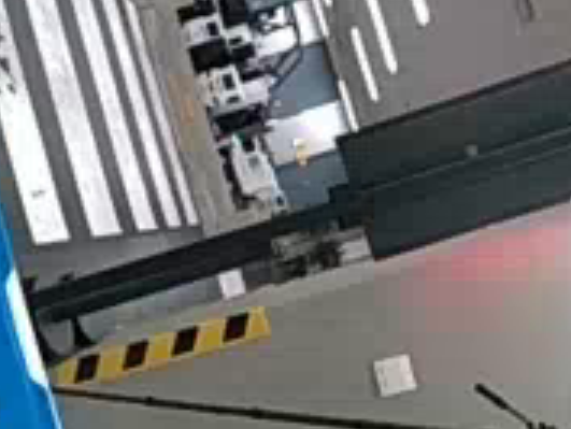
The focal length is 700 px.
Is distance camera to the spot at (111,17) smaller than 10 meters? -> Yes
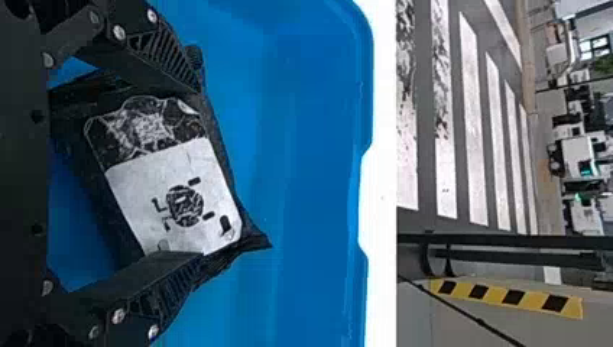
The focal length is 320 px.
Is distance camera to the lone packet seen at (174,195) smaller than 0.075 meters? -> No
